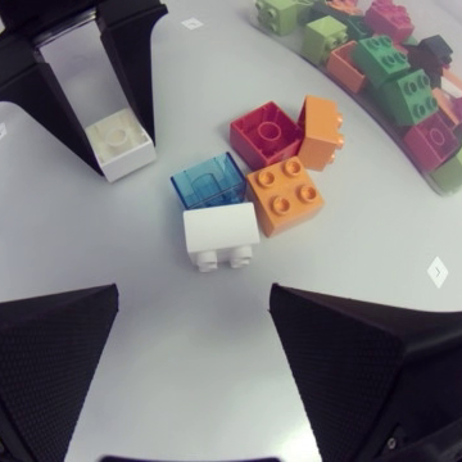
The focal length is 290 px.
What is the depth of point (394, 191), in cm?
15.9
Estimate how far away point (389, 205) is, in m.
0.156
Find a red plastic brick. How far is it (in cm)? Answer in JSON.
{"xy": [265, 134], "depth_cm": 16.1}
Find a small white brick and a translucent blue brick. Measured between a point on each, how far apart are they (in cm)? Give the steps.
Small white brick: at (218, 226), depth ≈ 12.7 cm
Translucent blue brick: at (211, 185), depth ≈ 14.6 cm
Gap across the image ≈ 2.0 cm
Depth gap = 14.6 - 12.7 = 1.9 cm
Distance = sqrt(gap across the image^2 + depth gap^2) = sqrt(2.0^2 + 1.9^2) = 2.8 cm
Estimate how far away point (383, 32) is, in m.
0.119
